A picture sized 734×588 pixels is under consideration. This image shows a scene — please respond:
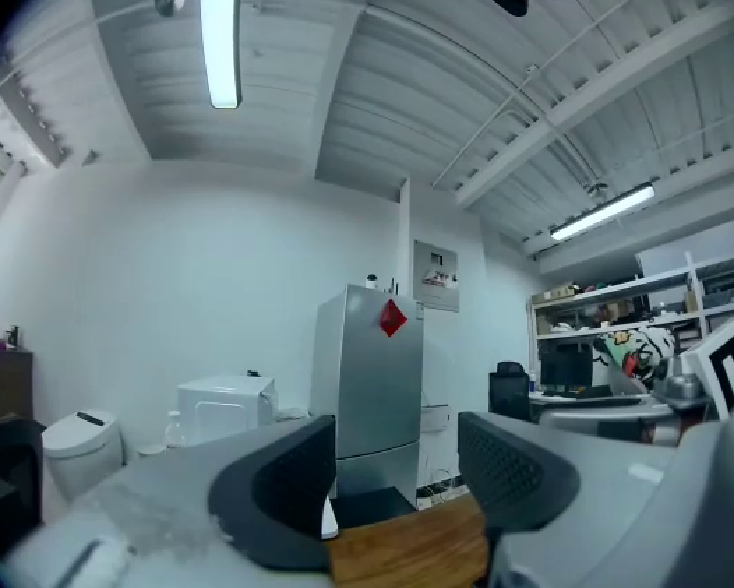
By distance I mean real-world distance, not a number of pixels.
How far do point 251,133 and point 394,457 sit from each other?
256.0 cm

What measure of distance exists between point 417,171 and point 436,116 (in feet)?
1.871

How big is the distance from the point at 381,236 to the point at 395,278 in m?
0.405

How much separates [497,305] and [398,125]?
6.803 feet

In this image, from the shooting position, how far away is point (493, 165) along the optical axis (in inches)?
58.92

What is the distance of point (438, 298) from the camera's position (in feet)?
5.369

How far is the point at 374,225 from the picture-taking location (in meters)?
1.856

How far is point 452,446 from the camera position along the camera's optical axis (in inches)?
53.18

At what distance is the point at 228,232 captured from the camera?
1.460 m

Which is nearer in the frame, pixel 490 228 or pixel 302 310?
pixel 302 310

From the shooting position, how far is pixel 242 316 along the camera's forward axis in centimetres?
135.7

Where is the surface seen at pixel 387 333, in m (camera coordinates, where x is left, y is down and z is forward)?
(-0.102, 0.200, 1.050)

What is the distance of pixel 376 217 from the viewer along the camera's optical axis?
188.3 cm

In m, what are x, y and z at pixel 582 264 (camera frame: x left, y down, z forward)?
(-3.080, -0.495, 2.116)

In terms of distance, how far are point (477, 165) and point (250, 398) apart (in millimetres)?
2304

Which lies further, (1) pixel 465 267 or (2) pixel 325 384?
(1) pixel 465 267

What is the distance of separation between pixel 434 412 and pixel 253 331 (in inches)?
55.74

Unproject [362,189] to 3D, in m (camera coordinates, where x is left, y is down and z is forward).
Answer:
(0.063, -1.024, 1.961)

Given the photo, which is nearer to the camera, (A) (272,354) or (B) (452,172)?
(A) (272,354)

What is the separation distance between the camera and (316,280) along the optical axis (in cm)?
157.5

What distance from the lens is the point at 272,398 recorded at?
2.690 feet

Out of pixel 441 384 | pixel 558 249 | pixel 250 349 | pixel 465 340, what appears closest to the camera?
pixel 250 349

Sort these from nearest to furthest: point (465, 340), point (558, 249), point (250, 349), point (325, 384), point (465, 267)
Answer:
point (325, 384), point (250, 349), point (465, 340), point (465, 267), point (558, 249)
